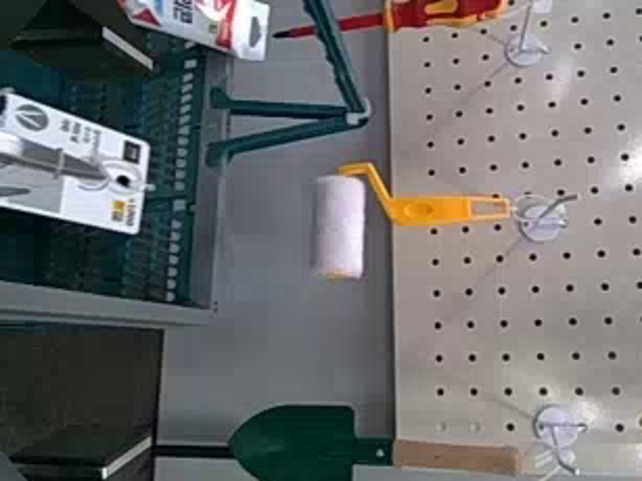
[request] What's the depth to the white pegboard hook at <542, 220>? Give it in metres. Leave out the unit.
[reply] 0.404
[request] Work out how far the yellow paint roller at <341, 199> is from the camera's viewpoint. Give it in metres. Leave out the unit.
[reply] 0.354
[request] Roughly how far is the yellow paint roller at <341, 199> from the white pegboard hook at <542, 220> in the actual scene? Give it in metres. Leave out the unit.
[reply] 0.183
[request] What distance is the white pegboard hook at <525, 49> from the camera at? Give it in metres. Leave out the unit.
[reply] 0.437
